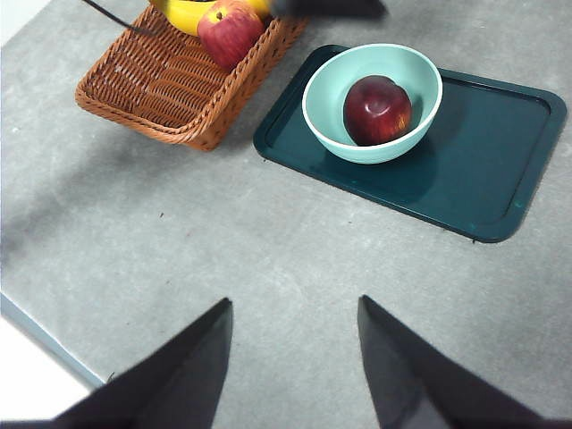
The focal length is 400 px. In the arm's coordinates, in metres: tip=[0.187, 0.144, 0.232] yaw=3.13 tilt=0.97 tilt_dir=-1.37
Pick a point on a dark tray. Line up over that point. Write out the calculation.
Dark tray: at (500, 171)
Spot straight below the gripper: (377, 402)
Offset right in the image ≈ 0.126 m
Offset up in the image ≈ 0.179 m
Image right, in the arm's axes = (cos(yaw), sin(yaw)) = (cos(3.13), sin(3.13)) = (-1.000, 0.012)
Image up, in the arm's axes = (-sin(yaw), cos(yaw)) = (-0.012, -1.000)
Move = offset right × image right + offset up × image up = 0.126 × (-1.000, 0.012) + 0.179 × (-0.012, -1.000) = (-0.128, -0.177) m
New position = tip + move = (0.187, 0.144) + (-0.128, -0.177) = (0.059, -0.033) m
Distance to move = √((-0.128)² + (-0.177)²) = 0.218 m
Lined up before the move (within 0.02 m)? 0.218 ≥ 0.02, so no
